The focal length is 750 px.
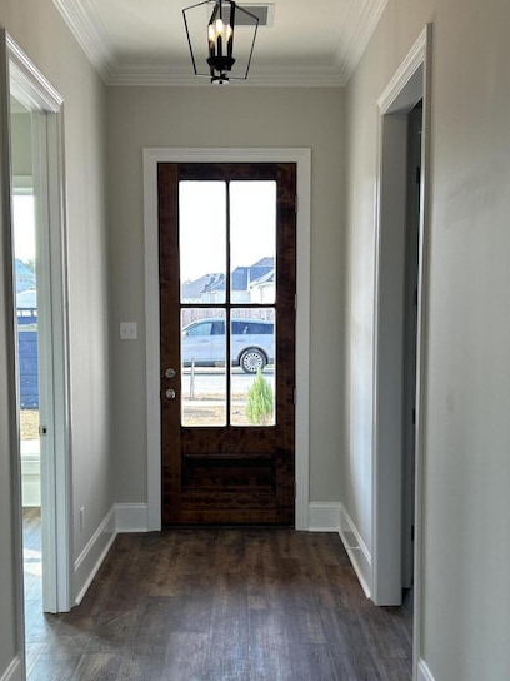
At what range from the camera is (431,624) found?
8.12ft

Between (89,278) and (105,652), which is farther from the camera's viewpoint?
(89,278)

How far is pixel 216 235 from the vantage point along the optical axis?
470cm

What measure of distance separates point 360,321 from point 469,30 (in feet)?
6.73

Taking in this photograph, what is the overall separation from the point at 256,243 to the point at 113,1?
5.40 ft

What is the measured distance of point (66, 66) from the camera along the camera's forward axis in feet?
11.7

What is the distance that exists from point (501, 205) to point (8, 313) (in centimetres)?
165

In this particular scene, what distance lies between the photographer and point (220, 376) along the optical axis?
4.74 metres

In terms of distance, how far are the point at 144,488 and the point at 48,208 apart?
2.06 m

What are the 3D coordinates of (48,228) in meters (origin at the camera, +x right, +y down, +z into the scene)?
(-0.92, -0.50, 3.34)

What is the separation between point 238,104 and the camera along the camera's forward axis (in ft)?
15.3

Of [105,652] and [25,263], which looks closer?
[105,652]

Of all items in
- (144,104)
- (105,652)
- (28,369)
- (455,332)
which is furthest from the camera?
(28,369)

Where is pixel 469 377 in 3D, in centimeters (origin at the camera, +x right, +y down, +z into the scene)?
(60, 10, 210)

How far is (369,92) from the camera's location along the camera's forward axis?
3.80 m

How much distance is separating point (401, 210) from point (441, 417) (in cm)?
137

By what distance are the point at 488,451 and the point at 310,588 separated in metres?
2.07

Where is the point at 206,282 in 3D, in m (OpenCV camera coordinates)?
(-0.30, -0.36, 4.71)

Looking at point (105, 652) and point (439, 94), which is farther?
point (105, 652)

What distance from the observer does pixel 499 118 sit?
6.15 feet

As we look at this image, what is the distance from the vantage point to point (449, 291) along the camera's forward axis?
7.63 ft

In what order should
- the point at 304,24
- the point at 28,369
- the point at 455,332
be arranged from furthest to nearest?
the point at 28,369, the point at 304,24, the point at 455,332

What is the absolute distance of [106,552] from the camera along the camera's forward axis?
4272 mm
